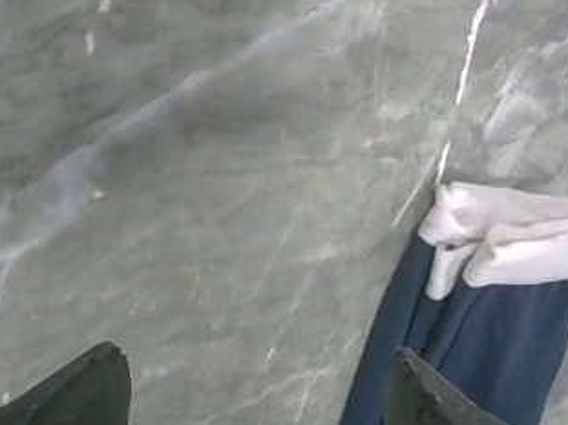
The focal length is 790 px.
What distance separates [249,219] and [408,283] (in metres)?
0.058

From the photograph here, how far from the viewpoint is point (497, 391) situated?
263mm

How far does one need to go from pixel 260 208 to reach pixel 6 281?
6.8cm

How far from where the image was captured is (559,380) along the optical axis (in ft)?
1.026

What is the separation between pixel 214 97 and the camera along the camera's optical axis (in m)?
0.197

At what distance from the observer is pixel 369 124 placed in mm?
223

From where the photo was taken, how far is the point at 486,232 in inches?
9.46

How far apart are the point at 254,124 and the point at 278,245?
0.036 meters

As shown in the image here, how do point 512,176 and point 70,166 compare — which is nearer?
point 70,166

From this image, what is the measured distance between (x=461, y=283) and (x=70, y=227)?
0.118m

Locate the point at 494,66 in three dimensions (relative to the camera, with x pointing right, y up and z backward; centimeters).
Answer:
(6.2, 4.3, -23.7)

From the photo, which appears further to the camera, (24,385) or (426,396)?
(24,385)

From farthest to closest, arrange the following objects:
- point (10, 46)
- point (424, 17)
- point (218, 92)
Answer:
point (424, 17) → point (218, 92) → point (10, 46)

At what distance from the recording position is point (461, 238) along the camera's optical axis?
0.239 meters

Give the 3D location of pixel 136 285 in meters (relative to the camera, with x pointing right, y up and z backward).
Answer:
(-0.038, -0.019, -0.204)

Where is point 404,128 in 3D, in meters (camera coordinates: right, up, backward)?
(0.035, 0.024, -0.229)

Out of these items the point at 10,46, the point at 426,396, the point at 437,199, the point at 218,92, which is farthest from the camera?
the point at 437,199

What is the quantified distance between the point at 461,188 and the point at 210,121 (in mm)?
86

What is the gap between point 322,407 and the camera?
25.3cm

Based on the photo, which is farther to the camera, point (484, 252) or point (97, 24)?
point (484, 252)

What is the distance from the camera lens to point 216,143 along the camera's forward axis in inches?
7.92

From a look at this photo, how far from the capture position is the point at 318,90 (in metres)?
0.211

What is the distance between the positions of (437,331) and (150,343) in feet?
0.294
